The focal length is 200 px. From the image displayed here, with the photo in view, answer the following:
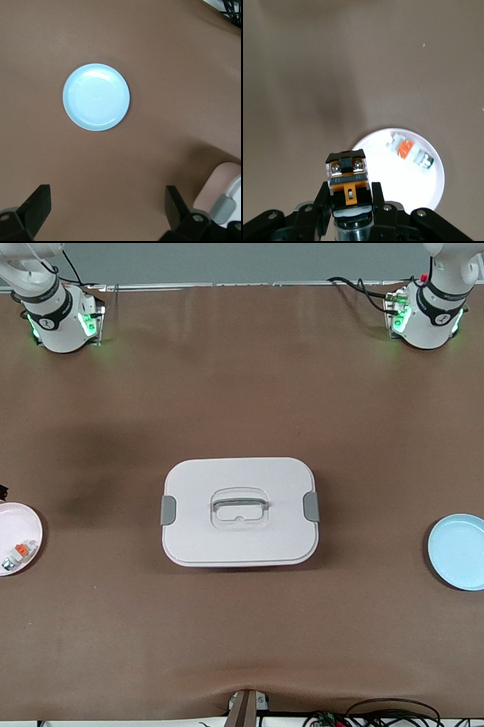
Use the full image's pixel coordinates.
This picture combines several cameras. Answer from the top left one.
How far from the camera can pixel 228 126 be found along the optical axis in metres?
0.552

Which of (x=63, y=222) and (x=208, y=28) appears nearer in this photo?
(x=208, y=28)

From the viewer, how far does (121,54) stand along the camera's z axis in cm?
54.1

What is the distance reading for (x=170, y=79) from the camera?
543mm

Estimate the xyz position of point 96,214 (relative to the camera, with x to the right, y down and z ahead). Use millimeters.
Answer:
(-76, 293, 603)

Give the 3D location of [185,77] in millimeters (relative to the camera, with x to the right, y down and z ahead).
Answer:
(180, -118, 541)

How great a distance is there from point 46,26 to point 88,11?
124 mm

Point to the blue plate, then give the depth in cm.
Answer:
(96,96), 55.2 cm

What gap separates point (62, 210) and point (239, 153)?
562 mm

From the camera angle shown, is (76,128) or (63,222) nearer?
(76,128)

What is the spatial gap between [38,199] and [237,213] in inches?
17.93

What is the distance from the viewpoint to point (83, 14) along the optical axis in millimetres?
531

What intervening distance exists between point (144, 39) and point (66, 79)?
24.5 centimetres

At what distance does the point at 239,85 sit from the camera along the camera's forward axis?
536 mm

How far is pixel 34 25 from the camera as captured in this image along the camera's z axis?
1.772 feet

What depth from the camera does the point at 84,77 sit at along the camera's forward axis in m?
0.544

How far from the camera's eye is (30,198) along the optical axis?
0.126 metres
